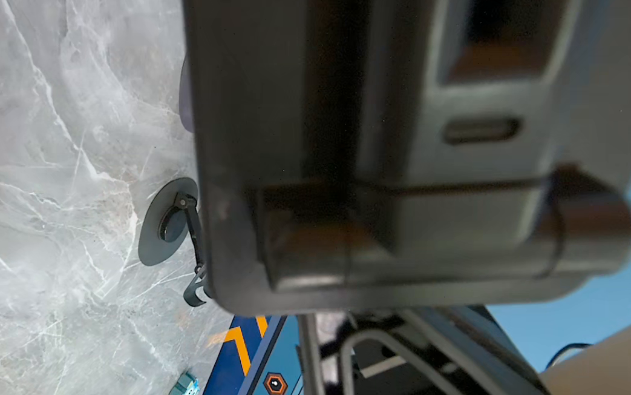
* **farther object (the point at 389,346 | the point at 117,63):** point at 117,63
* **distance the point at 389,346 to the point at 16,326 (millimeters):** 245
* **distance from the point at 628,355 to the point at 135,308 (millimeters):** 335
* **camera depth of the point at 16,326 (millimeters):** 217
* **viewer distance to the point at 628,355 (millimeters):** 139
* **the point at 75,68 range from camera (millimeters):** 202
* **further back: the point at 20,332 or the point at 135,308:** point at 135,308
